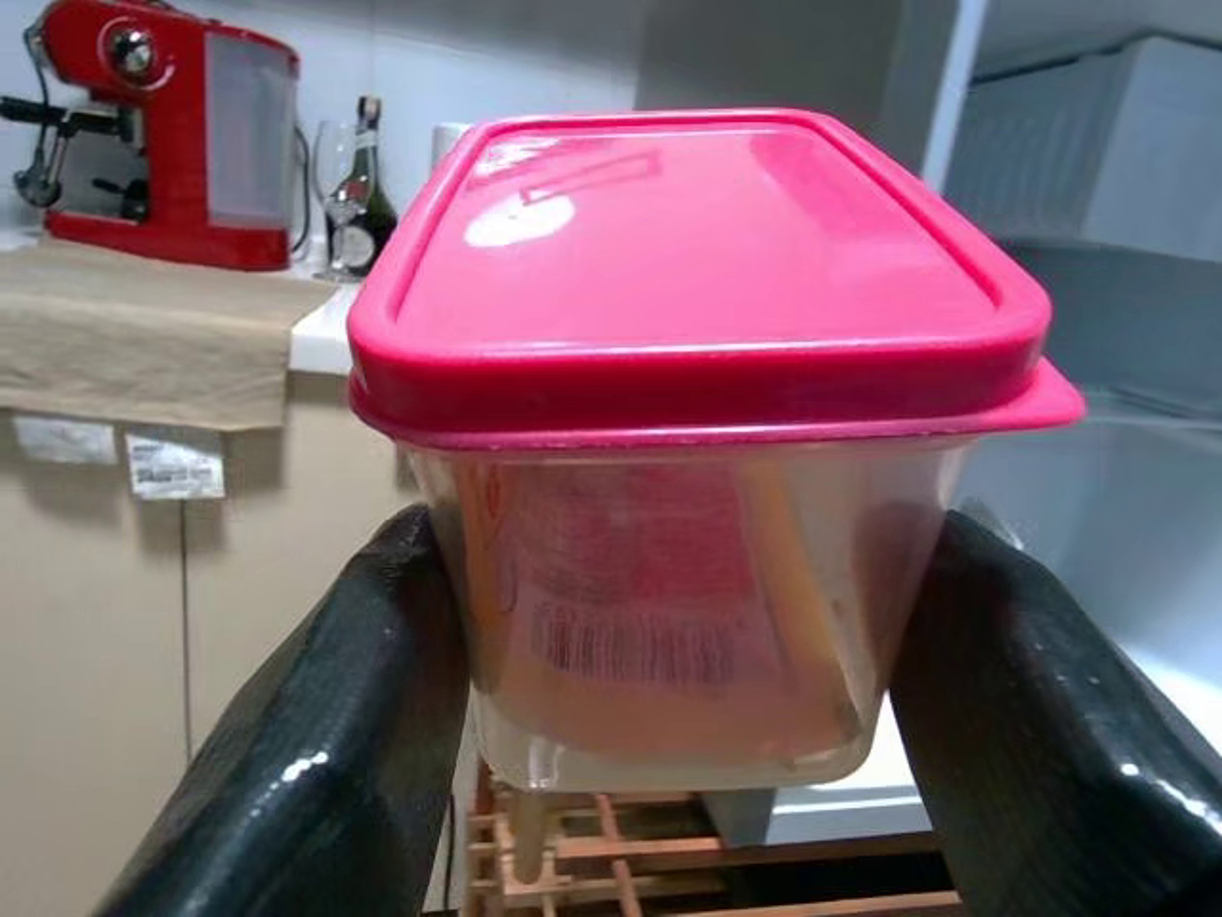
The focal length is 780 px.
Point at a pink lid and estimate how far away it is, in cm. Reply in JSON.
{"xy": [659, 277], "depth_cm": 7.6}
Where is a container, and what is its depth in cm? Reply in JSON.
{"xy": [684, 358], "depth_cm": 6.2}
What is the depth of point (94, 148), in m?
1.01
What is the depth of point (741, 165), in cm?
10.9
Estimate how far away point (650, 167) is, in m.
0.11
